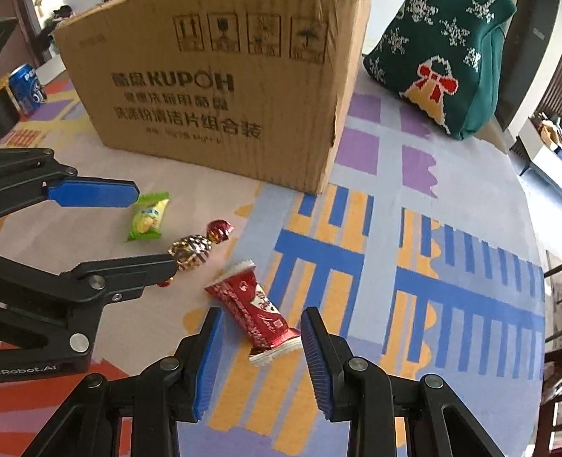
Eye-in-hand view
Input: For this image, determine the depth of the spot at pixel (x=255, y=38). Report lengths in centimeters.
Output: around 9.9 centimeters
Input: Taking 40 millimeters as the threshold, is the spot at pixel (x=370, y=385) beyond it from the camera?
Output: yes
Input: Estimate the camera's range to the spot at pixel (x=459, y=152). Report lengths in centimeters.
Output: around 24.2 centimeters
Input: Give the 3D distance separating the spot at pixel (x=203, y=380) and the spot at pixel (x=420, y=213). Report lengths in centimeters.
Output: around 19.3 centimeters
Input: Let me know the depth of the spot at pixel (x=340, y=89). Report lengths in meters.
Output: around 0.113 meters
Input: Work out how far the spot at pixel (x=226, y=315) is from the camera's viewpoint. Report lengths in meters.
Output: around 0.144 meters
